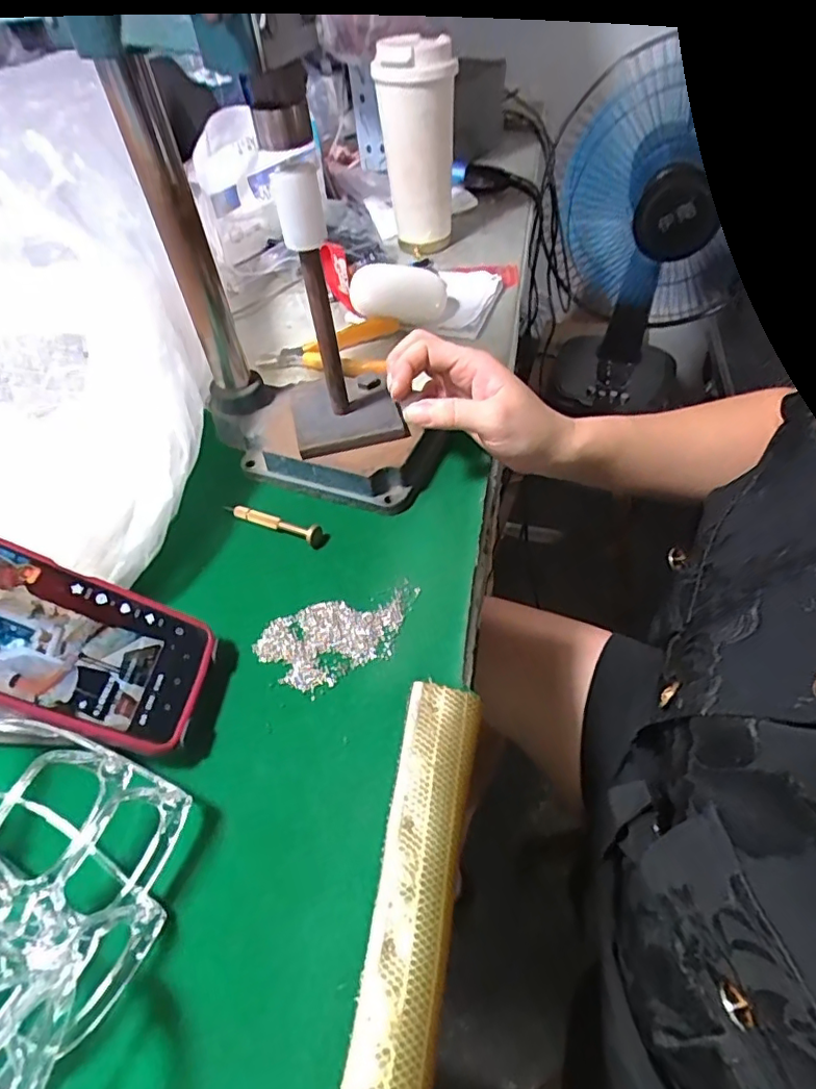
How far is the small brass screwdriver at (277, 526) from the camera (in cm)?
44.3
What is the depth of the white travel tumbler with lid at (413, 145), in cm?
68.5
